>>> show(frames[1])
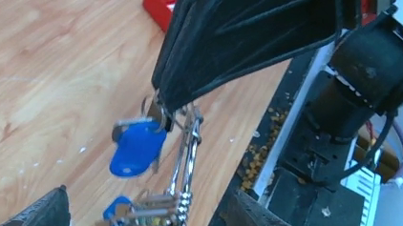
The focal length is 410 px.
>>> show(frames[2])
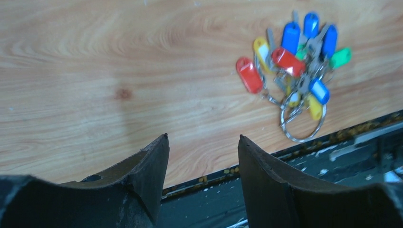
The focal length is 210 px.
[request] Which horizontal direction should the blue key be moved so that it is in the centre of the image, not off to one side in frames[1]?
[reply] Right.
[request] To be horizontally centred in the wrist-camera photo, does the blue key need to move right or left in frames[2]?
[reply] Left.
